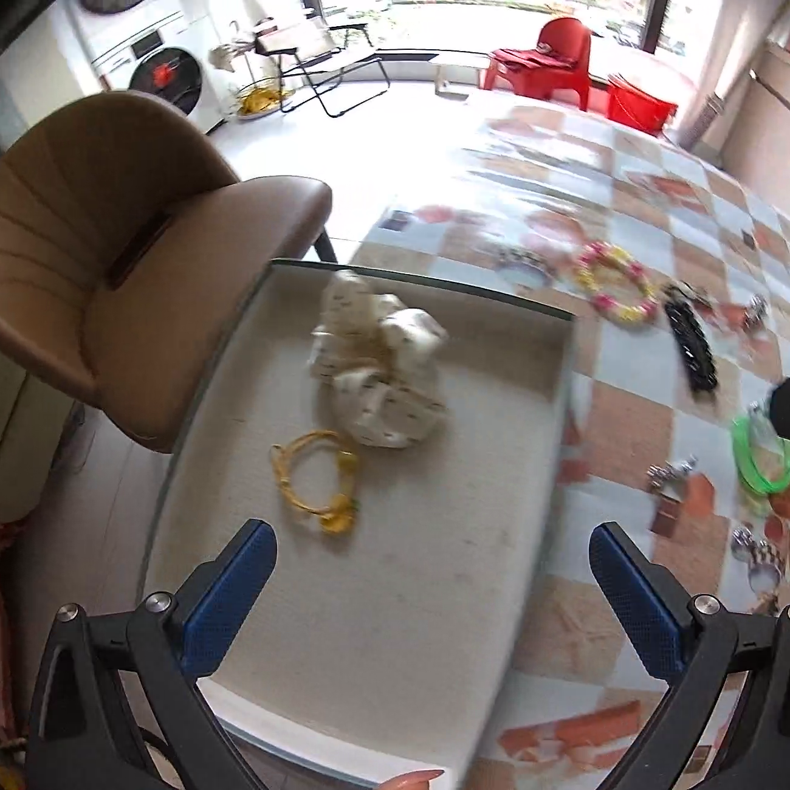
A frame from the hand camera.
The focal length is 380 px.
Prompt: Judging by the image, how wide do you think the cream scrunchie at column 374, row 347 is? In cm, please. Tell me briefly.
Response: Close to 7.5 cm.

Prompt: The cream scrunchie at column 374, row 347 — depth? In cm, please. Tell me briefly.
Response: Its depth is about 21.5 cm.

